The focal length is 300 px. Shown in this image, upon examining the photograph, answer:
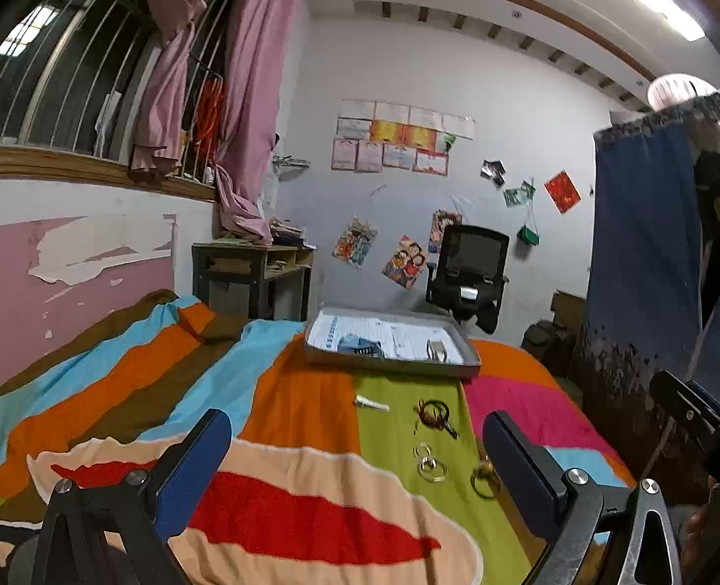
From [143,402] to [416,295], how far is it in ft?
7.212

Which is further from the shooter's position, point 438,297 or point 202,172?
point 438,297

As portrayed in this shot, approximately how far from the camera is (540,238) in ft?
7.625

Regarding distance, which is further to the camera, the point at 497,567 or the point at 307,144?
the point at 307,144

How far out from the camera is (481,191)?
2.310 metres

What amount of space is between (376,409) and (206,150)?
1.482m

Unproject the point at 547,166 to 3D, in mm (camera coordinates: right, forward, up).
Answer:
(1699, 2226, 1205)

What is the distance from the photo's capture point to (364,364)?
540mm

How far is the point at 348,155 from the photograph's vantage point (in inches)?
91.89

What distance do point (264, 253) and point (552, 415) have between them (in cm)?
123.2

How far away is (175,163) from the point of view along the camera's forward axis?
90.4 cm

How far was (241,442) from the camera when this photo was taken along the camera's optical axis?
14.97 inches

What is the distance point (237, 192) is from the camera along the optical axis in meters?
1.503

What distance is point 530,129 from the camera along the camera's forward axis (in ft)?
7.184

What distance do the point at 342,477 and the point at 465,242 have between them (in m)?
1.755

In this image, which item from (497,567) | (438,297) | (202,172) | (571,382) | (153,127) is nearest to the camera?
(497,567)

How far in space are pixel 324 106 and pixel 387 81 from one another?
1.979 ft

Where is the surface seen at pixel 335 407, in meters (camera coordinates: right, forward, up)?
(-0.040, 0.461, -0.184)

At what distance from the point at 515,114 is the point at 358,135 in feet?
4.834

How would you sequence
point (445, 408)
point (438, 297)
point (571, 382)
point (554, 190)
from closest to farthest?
point (445, 408), point (571, 382), point (438, 297), point (554, 190)

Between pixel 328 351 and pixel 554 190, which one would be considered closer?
pixel 328 351

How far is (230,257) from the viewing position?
1.316m

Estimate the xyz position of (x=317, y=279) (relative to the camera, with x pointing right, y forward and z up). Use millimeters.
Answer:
(-347, 2495, 106)
